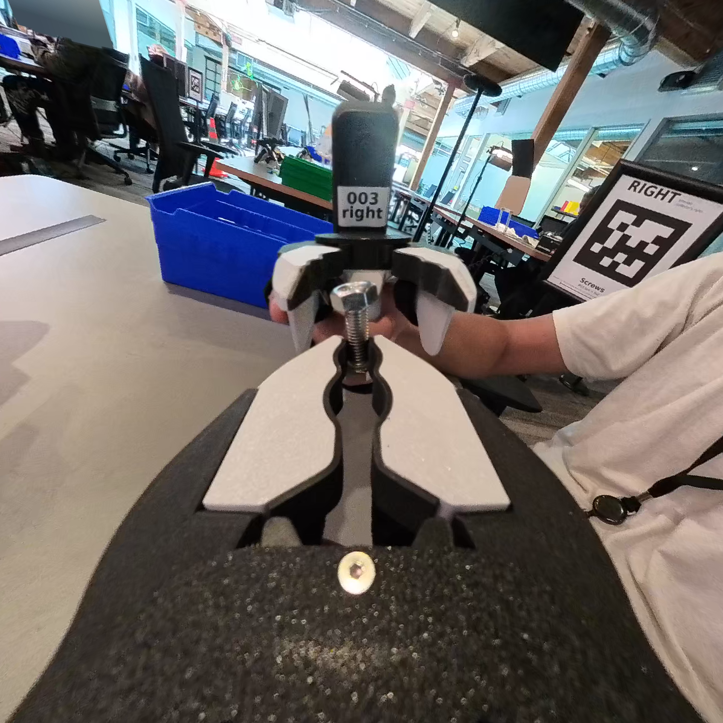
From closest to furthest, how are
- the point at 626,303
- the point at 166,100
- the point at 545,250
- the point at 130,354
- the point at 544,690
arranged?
the point at 544,690 → the point at 130,354 → the point at 626,303 → the point at 166,100 → the point at 545,250

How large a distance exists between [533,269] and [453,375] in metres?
2.021

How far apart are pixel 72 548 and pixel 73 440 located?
0.250 feet

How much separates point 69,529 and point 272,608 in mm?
202

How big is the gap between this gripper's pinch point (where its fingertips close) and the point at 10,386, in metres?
0.270

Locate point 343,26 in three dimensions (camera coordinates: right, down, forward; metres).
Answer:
(-0.296, -5.443, 4.924)

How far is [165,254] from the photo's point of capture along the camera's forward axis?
38.0 centimetres

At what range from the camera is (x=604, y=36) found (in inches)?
119.10

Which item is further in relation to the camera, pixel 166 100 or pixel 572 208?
pixel 572 208

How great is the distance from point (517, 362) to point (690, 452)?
0.196 m

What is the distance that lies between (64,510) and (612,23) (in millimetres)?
4723

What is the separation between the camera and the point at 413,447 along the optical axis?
76 mm

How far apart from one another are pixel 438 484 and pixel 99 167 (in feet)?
14.848

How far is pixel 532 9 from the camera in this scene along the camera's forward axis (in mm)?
3030

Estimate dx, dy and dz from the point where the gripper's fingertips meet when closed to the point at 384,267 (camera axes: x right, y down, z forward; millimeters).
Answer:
(18, -57, 71)

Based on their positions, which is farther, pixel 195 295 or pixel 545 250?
pixel 545 250

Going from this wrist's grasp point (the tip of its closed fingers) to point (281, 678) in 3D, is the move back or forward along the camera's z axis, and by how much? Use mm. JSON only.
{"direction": "back", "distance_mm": 104}

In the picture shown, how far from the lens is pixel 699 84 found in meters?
3.087

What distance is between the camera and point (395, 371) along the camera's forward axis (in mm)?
103

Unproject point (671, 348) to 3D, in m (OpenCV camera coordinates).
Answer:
(0.357, -0.015, 0.350)

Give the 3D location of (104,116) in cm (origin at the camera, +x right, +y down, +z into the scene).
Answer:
(-226.5, -216.2, 267.8)

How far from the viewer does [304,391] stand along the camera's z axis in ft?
0.307

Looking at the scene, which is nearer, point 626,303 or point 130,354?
point 130,354

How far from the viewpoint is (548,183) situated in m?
4.616

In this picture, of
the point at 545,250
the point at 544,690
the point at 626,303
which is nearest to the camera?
the point at 544,690

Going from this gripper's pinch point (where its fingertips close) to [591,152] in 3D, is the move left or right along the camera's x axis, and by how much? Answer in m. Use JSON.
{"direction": "right", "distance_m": 3.243}

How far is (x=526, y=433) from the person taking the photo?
1.757 metres
